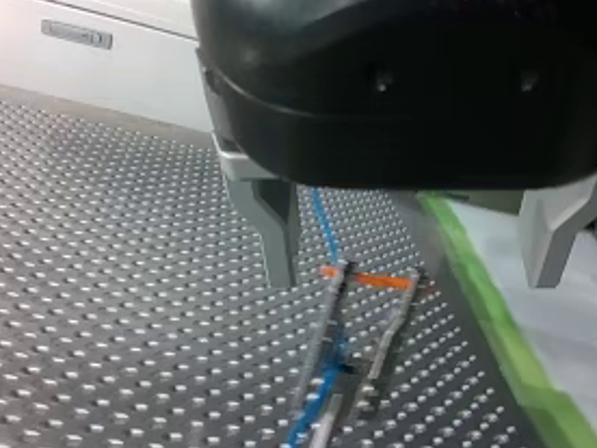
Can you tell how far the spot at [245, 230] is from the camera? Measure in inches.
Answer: Close to 24.2 in.
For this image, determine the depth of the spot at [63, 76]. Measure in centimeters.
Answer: Its depth is about 125.6 cm.
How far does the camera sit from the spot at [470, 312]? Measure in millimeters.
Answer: Approximately 576 mm.
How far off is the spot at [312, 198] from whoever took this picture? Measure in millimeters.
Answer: It's 727 mm away.
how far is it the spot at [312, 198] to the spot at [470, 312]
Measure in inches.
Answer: approx 9.1 in
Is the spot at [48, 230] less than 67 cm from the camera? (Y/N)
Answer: Y
